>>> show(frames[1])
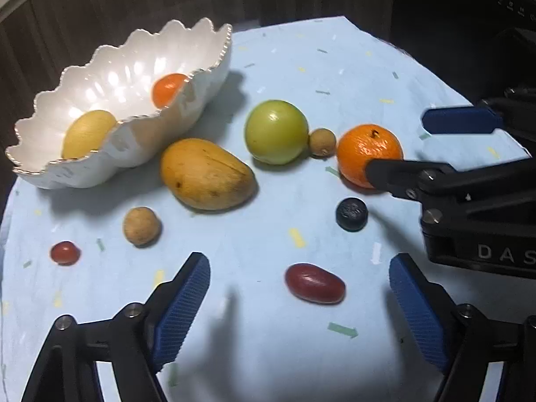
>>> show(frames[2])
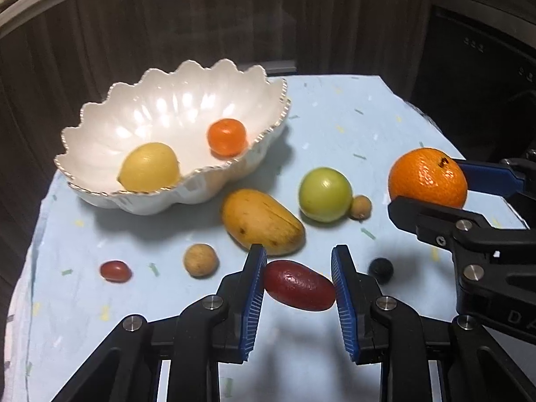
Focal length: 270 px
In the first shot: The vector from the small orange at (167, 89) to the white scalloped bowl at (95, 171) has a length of 112mm.
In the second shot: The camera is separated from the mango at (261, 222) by 209mm.
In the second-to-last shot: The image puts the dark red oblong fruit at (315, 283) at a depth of 132mm.
